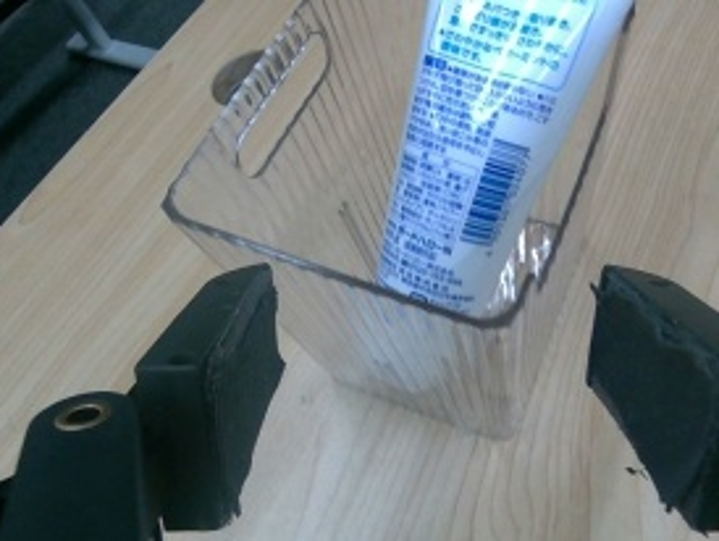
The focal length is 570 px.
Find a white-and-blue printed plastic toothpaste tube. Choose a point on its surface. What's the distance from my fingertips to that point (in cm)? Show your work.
Where the fingertips would meet: pixel (444, 325), depth ≈ 11.2 cm
White-and-blue printed plastic toothpaste tube: pixel (510, 51), depth ≈ 15.5 cm
Ahead = object depth - fingertip depth = 15.5 - 11.2 = 4.3 cm
Right of the fingertips ≈ 2.2 cm
Down from the fingertips ≈ -7.4 cm
Total distance = sqrt(ahead^2 + right^2 + down^2) = sqrt(4.3^2 + 2.2^2 + (-7.4)^2) = 8.8 cm
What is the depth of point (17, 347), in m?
0.282
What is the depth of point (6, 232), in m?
0.325
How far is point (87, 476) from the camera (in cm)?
6.1
